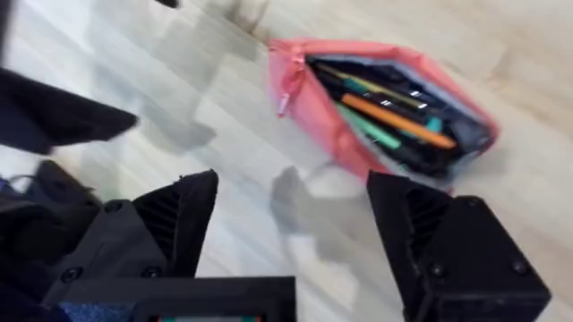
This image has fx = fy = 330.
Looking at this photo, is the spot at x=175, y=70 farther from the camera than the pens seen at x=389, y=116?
yep
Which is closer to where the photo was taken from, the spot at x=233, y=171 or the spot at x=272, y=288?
spot at x=272, y=288
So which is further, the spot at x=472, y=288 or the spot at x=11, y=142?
spot at x=11, y=142
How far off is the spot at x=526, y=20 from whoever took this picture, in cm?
33.0
